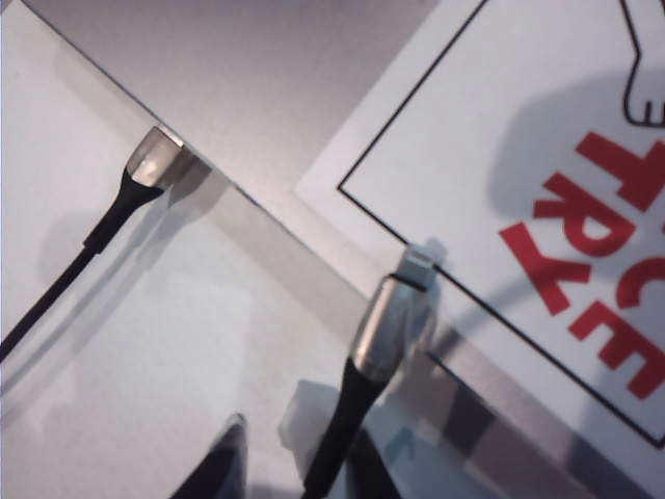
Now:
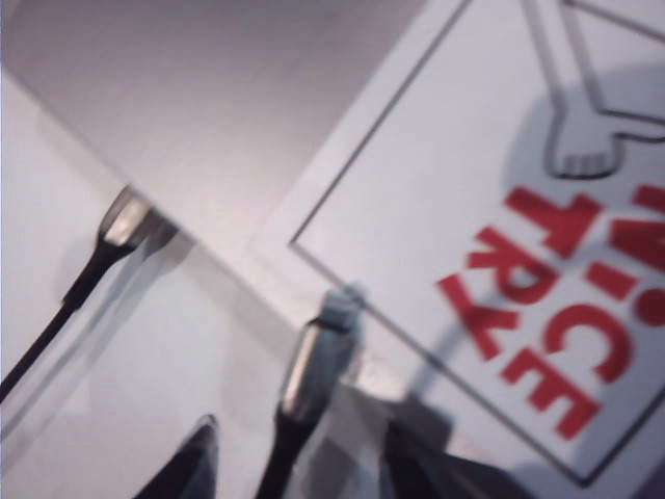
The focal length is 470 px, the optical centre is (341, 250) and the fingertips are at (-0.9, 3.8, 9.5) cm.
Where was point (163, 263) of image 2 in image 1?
[190, 211]
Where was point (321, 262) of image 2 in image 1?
[371, 210]
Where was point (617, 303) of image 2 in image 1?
out of view
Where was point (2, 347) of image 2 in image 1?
[2, 297]
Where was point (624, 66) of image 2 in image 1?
out of view
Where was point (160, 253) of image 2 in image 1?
[186, 201]
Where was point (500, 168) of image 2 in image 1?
[573, 114]
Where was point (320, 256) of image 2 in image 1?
[370, 203]
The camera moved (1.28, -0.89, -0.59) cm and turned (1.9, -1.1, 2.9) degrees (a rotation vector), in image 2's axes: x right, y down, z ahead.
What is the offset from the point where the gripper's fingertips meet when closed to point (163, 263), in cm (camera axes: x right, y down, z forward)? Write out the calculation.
Same point in image 1: (190, 211)
Lens distortion: small
Corrected for the turn = (190, 211) rotated by (-1.9, 1.1, -2.9) degrees = (199, 234)
Disparity in x = 199 - 163 = 36 px
Pixels from centre = 199 - 341 = -142 px
Depth = (focal length * move right - pixels from centre * move ahead) / disparity = (470 * 1.28 - (-142) * (-0.59)) / 36 = (601.6 - 83.78) / 36 = 517.82 / 36 = 14.4 cm
Right of the camera = (x - centre x) * depth / focal length = (163 - 341) * 14.4 / 470 = -5.5 cm
Down from the camera = (y - centre y) * depth / focal length = (263 - 250) * 14.4 / 470 = 0.4 cm
From the fingertips = (right, down, depth) - fingertips = (-5.5, 0.4, 14.4) - (-0.9, 3.8, 9.5) = (-4.6, -3.4, 4.9) cm
Between the fingers? no
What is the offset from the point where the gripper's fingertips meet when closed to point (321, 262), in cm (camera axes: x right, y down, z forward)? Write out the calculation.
Same point in image 1: (371, 210)
Lens distortion: small
Corrected for the turn = (371, 210) rotated by (-1.9, 1.1, -2.9) degrees = (378, 224)
Disparity in x = 378 - 321 = 57 px
Pixels from centre = 378 - 341 = 37 px
Depth = (focal length * move right - pixels from centre * move ahead) / disparity = (470 * 1.28 - 37 * (-0.59)) / 57 = (601.6 - (-21.83)) / 57 = 623.43 / 57 = 10.9 cm
Right of the camera = (x - centre x) * depth / focal length = (321 - 341) * 10.9 / 470 = -0.5 cm
Down from the camera = (y - centre y) * depth / focal length = (262 - 250) * 10.9 / 470 = 0.3 cm
From the fingertips = (right, down, depth) - fingertips = (-0.5, 0.3, 10.9) - (-0.9, 3.8, 9.5) = (0.4, -3.5, 1.4) cm
Between the fingers? no
